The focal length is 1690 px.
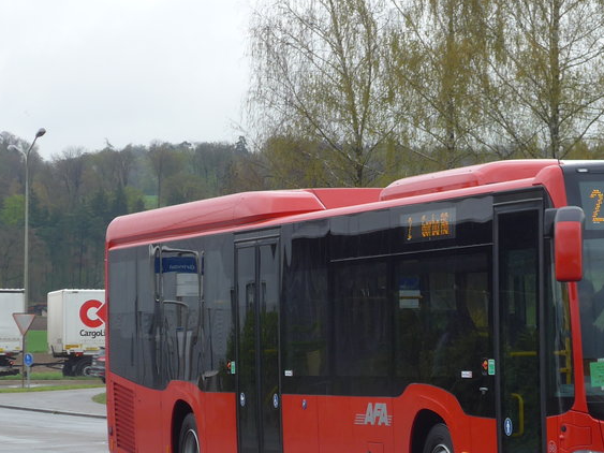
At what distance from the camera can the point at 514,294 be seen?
43.7 ft

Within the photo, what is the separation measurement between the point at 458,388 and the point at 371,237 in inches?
88.1

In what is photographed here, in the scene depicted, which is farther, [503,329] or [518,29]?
[518,29]

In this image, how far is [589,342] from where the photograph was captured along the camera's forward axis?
1253 cm

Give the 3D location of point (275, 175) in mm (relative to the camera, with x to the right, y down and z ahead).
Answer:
(-703, -1346, 44932)

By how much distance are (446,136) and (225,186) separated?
1042 cm

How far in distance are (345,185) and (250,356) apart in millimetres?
25967

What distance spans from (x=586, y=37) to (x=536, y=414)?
2928 centimetres

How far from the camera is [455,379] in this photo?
14088mm

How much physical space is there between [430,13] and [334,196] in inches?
1031

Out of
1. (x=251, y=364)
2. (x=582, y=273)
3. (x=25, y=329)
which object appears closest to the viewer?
(x=582, y=273)

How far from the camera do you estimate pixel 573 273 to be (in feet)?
40.2

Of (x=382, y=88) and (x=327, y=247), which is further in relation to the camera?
(x=382, y=88)

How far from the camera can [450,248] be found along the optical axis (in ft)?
47.1

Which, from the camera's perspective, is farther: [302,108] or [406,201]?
[302,108]

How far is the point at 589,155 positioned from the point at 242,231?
2296 centimetres

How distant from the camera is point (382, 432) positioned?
50.2 ft

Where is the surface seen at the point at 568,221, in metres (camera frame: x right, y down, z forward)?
(1.95, -0.04, 12.31)

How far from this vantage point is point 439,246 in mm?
14530

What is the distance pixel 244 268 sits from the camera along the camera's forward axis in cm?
1851

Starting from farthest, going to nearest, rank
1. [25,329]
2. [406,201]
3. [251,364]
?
[25,329], [251,364], [406,201]

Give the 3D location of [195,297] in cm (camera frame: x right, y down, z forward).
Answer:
(-122, 83, 1968)

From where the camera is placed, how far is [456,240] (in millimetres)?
14263
